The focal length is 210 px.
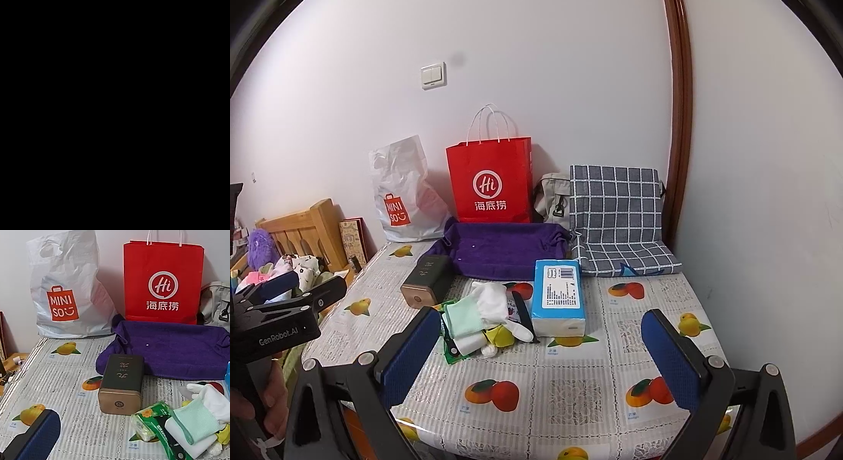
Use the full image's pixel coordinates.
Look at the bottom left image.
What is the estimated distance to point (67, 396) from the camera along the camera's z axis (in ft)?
1.505

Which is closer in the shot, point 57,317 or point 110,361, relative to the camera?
point 110,361

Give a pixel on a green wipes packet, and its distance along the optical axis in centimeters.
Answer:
[145,420], 35.7 centimeters

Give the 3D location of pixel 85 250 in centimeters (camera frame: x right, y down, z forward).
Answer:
(-8.1, -23.5, 49.6)

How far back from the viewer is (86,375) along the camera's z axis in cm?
51.6

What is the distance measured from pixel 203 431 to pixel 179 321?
0.410 meters

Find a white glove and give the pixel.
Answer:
(217, 399)

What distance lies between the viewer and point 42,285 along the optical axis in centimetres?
55.7

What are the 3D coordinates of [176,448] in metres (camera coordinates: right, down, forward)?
(0.099, 0.175, 0.316)

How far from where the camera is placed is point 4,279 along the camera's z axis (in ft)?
2.498

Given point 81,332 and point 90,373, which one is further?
point 81,332

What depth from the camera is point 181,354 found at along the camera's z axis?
55.7cm

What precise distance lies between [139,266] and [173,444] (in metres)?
0.463

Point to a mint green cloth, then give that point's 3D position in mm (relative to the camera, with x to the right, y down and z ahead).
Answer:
(196, 420), at (128, 121, 306)

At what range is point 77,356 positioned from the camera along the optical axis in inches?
22.86

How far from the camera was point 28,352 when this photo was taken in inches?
36.65

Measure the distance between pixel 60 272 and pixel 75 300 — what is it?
8.8 centimetres

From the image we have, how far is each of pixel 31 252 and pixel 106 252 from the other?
255 millimetres

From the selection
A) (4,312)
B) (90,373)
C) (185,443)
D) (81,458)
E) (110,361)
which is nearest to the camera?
(185,443)

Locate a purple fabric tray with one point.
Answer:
(170, 349)

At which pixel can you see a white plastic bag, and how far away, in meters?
(67, 297), 0.549 meters

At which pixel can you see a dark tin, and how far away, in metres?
(122, 387), 0.387 metres

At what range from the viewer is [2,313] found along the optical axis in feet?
2.781
